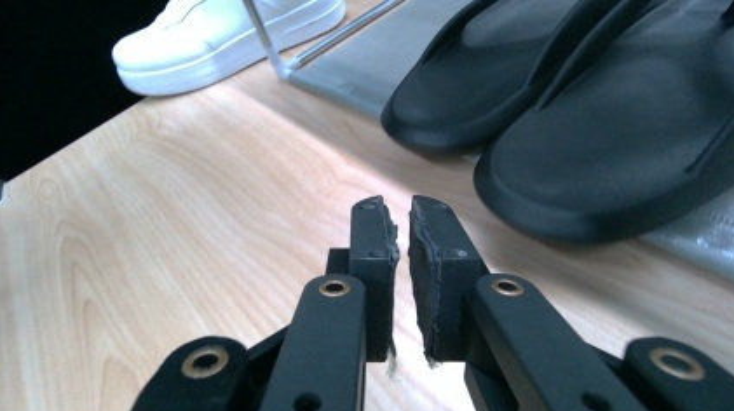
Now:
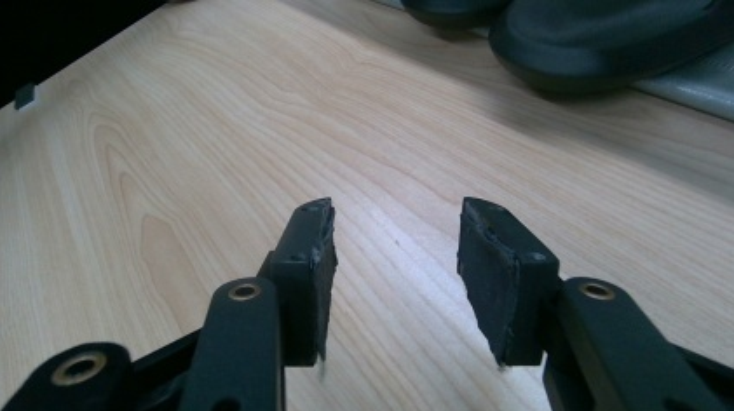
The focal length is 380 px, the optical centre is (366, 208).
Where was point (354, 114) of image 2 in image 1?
[337, 242]
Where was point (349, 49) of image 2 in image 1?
[331, 163]
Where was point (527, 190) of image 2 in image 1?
hidden
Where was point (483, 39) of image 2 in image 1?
[469, 165]
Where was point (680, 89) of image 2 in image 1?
[674, 243]
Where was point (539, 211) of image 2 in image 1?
hidden
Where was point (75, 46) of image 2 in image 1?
[52, 139]
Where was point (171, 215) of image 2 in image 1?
[137, 360]
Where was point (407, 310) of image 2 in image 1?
out of view
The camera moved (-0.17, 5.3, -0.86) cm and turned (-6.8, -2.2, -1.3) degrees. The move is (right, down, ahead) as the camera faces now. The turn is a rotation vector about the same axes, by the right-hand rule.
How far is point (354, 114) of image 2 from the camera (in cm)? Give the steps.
In image 1: (337, 242)
Lens distortion: small
With the camera's turn undone = (337, 242) rotated by (6.8, 2.2, 1.3) degrees = (351, 196)
Shift in y = 196 − 114 = 82 px
Pixels from centre = 196 − 208 = -12 px
Depth = (focal length × move down − pixels from centre × move ahead) / shift = (380 × 5.3 − (-12) × (-0.86)) / 82 = (2014 − 10.32) / 82 = 2003.68 / 82 = 24.4 cm
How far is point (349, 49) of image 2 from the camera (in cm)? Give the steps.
In image 1: (331, 163)
Lens distortion: small
With the camera's turn undone = (331, 163) rotated by (6.8, 2.2, 1.3) degrees = (347, 116)
Shift in y = 116 − 49 = 67 px
Pixels from centre = 116 − 208 = -92 px
Depth = (focal length × move down − pixels from centre × move ahead) / shift = (380 × 5.3 − (-92) × (-0.86)) / 67 = (2014 − 79.12) / 67 = 1934.88 / 67 = 28.9 cm
